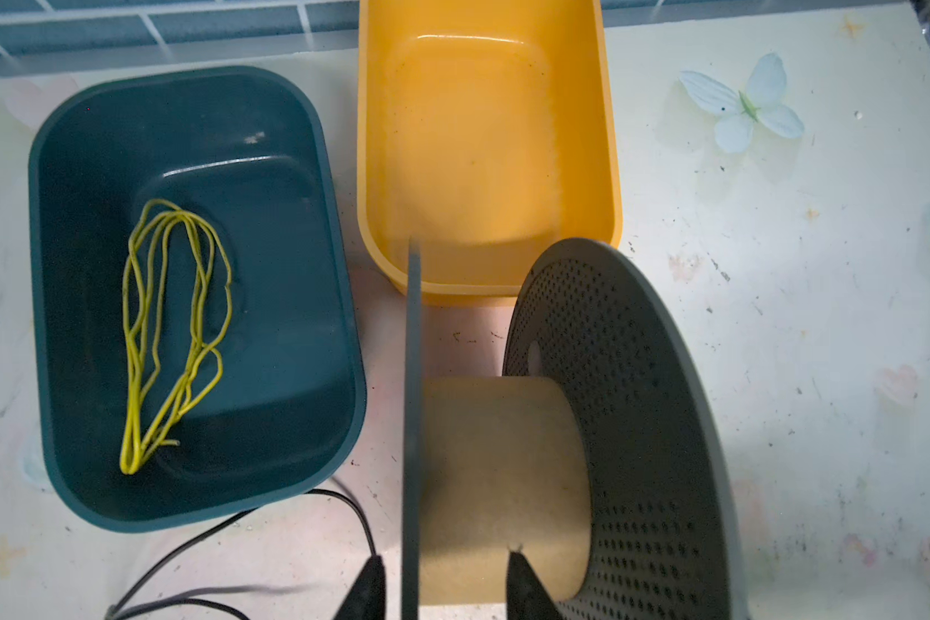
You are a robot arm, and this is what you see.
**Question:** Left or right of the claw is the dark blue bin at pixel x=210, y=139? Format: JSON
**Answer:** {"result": "left"}

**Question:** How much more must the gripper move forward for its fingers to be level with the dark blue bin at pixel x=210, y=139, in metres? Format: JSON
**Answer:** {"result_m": 0.243}

